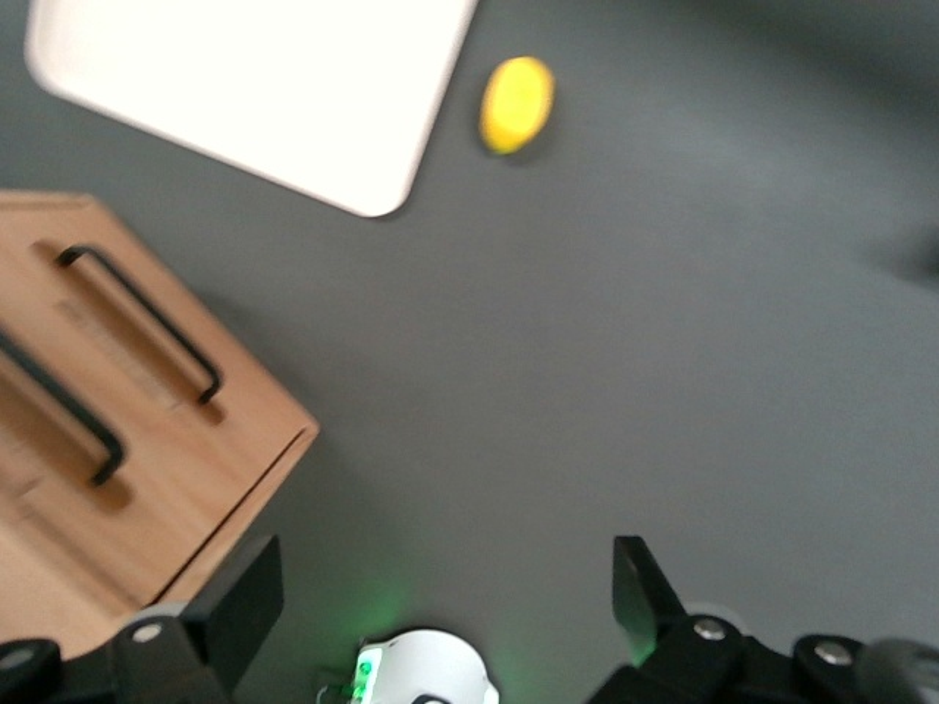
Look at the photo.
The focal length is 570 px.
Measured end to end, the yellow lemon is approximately 3 in.
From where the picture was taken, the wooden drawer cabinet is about 16 in away.
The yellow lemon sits 20 in from the camera.
